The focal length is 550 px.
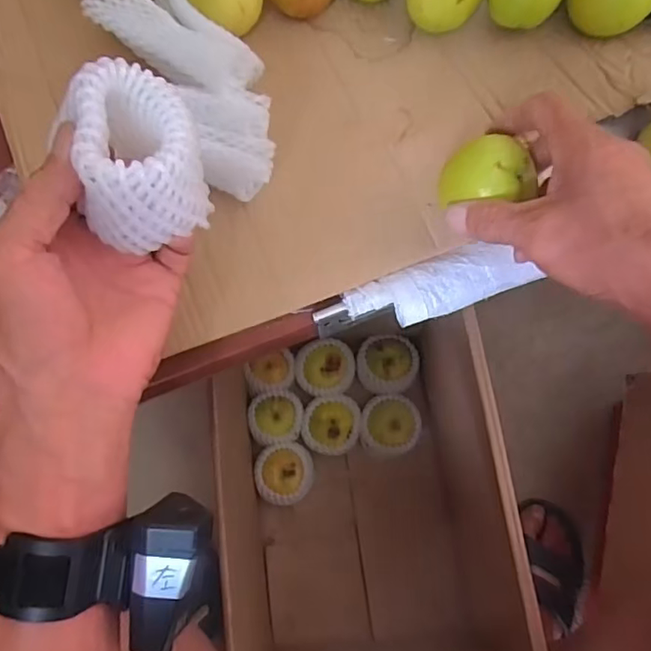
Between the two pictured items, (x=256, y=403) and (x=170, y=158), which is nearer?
(x=170, y=158)

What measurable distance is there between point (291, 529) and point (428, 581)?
18.6 centimetres

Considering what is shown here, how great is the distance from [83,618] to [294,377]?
0.493 m

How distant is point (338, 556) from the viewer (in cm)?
70.9

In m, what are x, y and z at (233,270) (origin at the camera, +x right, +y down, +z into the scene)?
(-0.063, -0.038, 0.372)

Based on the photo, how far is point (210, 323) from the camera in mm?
358

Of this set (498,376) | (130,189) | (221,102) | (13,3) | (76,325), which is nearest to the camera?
(130,189)

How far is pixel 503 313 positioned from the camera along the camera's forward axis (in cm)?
80.5

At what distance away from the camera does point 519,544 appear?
492 millimetres

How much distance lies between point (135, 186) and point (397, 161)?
231 mm

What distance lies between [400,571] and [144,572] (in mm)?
522

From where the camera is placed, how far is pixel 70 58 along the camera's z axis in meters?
0.427

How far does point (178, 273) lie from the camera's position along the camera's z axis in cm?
30.3

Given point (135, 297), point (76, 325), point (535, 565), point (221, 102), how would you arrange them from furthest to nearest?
point (535, 565) → point (221, 102) → point (135, 297) → point (76, 325)

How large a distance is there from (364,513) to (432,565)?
0.106m

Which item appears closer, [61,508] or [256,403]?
[61,508]

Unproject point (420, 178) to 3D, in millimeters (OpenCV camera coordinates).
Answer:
(69, -106, 396)

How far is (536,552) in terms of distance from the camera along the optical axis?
682 millimetres

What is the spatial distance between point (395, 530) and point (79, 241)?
1.903 feet

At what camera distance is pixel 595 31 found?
41.7cm

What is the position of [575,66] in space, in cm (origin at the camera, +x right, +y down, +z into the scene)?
(19.0, -19.6, 41.8)

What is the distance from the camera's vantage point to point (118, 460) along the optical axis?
10.02 inches

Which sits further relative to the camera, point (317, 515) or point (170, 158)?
point (317, 515)
